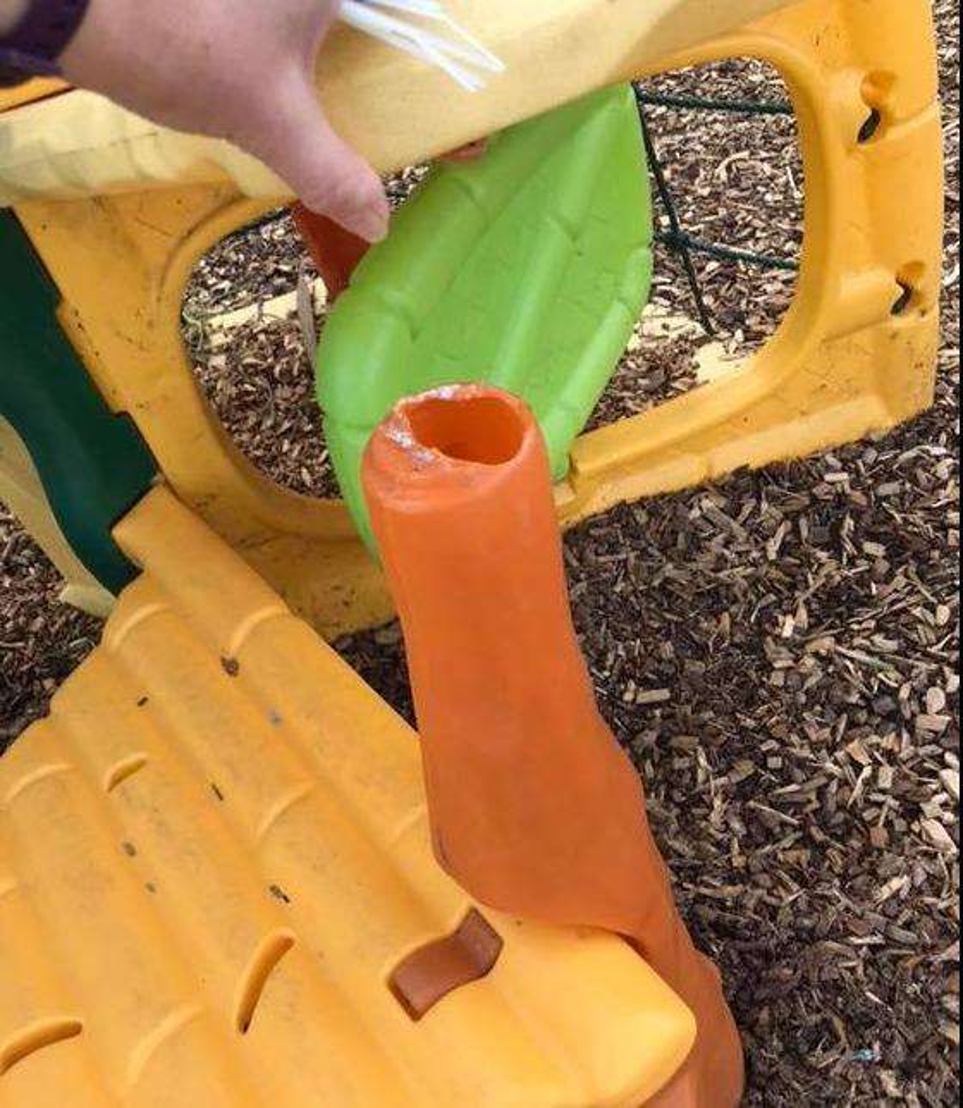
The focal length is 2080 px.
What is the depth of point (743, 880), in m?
1.70
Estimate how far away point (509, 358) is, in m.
1.61
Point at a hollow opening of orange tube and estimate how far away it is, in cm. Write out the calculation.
Location: (468, 427)
Edges: (408, 418), (523, 437)
Size in pixels = sqrt((523 - 408)^2 + (437 - 418)^2) = 117 px
Real size: about 6.6 cm
Depth = focal length * real size / size in pixels = 2080 * 6.6 / 117 = 117.3 cm
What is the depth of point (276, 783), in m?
1.51
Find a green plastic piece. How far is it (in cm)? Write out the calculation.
Location: (501, 284)
Edges: (332, 449), (642, 143)
Size in pixels = sqrt((642 - 332)^2 + (449 - 143)^2) = 436 px
Real size: about 33.0 cm
Depth = focal length * real size / size in pixels = 2080 * 33.0 / 436 = 157.4 cm
